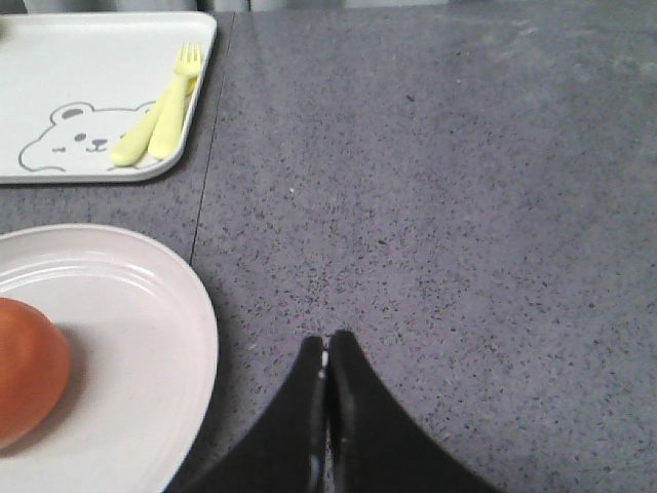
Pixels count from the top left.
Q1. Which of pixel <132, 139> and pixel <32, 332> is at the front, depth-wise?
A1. Pixel <32, 332>

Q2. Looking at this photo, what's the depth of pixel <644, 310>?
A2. 29.5cm

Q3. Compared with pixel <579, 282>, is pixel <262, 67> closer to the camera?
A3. No

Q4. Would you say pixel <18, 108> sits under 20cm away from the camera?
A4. No

